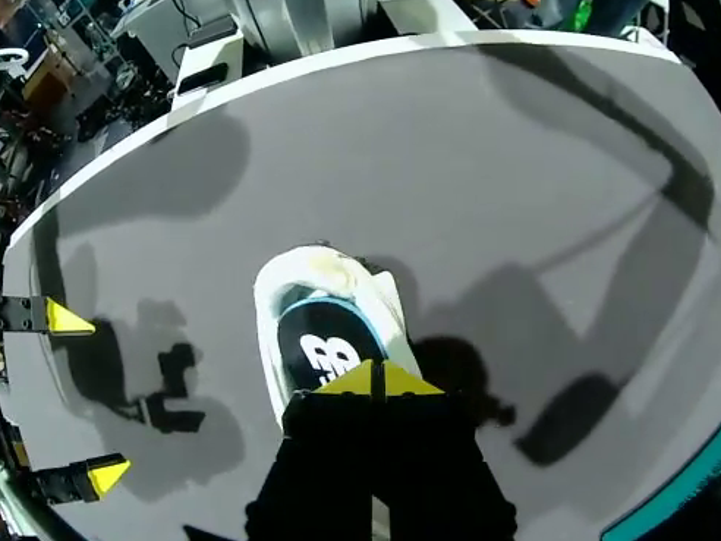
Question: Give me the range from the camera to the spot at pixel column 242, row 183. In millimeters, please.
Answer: About 288 mm

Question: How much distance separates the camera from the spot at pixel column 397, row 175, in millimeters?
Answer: About 270 mm

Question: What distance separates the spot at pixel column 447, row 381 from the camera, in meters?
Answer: About 0.230 m

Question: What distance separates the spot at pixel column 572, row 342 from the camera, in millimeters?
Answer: About 221 mm

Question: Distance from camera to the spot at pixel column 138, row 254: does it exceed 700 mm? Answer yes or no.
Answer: No

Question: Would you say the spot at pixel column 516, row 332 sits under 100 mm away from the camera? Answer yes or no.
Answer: No

